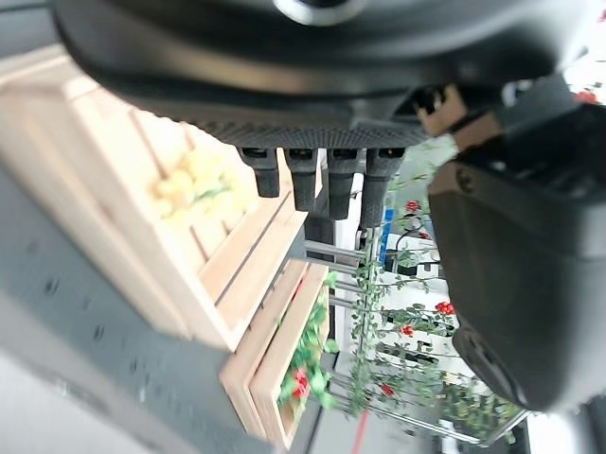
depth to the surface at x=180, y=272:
28.1 centimetres.
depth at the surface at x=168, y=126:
35.2 centimetres.
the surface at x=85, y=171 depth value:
21.9 centimetres.
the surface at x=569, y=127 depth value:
5.2 centimetres.
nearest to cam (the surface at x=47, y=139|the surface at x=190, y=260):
The surface at x=47, y=139.
